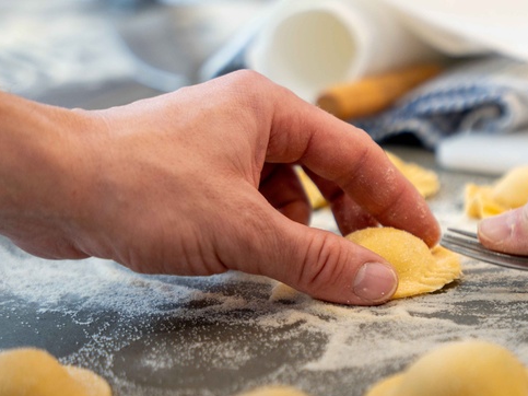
Q1. How distant is the wooden rolling pin at column 373, row 91 from the blue and white striped cloth at column 484, row 97? Give it in inches.
A1. 3.1

